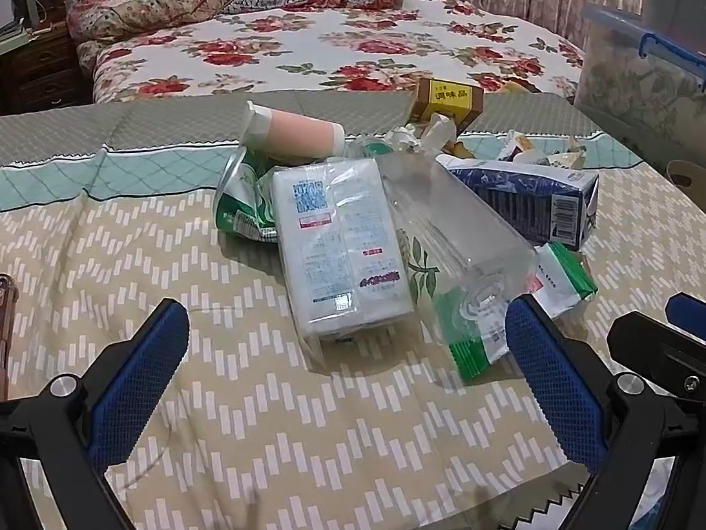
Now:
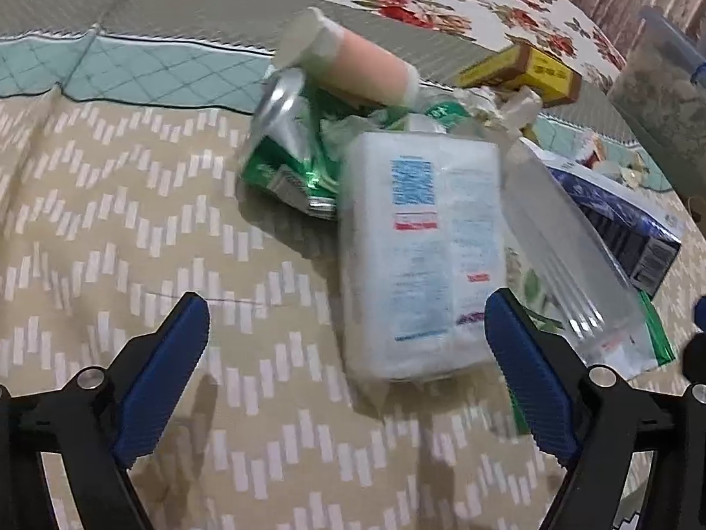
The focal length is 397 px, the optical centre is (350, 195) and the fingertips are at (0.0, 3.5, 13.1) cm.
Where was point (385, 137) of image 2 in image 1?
[288, 172]
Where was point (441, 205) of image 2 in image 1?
[333, 207]
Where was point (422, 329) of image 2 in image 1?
[331, 293]
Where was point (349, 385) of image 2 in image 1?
[304, 354]
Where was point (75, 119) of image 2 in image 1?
[101, 212]
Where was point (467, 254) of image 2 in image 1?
[360, 237]
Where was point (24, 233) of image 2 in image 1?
[73, 287]
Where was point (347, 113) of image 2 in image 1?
[276, 166]
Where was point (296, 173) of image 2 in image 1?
[247, 214]
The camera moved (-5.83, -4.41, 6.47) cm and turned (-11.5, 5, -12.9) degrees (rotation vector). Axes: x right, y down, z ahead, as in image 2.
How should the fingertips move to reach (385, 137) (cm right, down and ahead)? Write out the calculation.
Match in image 1: (288, 172)
Lens distortion: small
Without the rotation = (288, 172) rotated by (11.5, -5, 12.9) degrees = (266, 71)
Parallax in x = 266 − 385 = -119 px
Pixels from centre = 266 − 350 = -84 px
Depth = (focal length × move right − pixels from centre × move ahead) / parallax = (397 × (-5.83) − (-84) × 6.47) / (-119) = (-2314.51 − (-543.48)) / (-119) = -1771.03 / (-119) = 14.9 cm
Right of the camera = (x − centre x) × depth / focal length = (385 − 350) × 14.9 / 397 = 1.3 cm
Down from the camera = (y − centre y) × depth / focal length = (137 − 195) × 14.9 / 397 = -2.2 cm
From the fingertips = (right, down, depth) − fingertips = (1.3, -2.2, 14.9) − (0.0, 3.5, 13.1) = (1.3, -5.7, 1.8) cm
Is that point where the fingertips would close? no
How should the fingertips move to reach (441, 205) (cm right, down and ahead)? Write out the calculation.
Match in image 1: (333, 207)
Lens distortion: small
Without the rotation = (333, 207) rotated by (11.5, -5, 12.9) degrees = (305, 119)
Parallax in x = 305 − 441 = -136 px
Pixels from centre = 305 − 350 = -45 px
Depth = (focal length × move right − pixels from centre × move ahead) / parallax = (397 × (-5.83) − (-45) × 6.47) / (-136) = (-2314.51 − (-291.15)) / (-136) = -2023.36 / (-136) = 14.9 cm
Right of the camera = (x − centre x) × depth / focal length = (441 − 350) × 14.9 / 397 = 3.4 cm
Down from the camera = (y − centre y) × depth / focal length = (205 − 195) × 14.9 / 397 = 0.4 cm
From the fingertips = (right, down, depth) − fingertips = (3.4, 0.4, 14.9) − (0.0, 3.5, 13.1) = (3.4, -3.1, 1.8) cm
Is that point where the fingertips would close? no
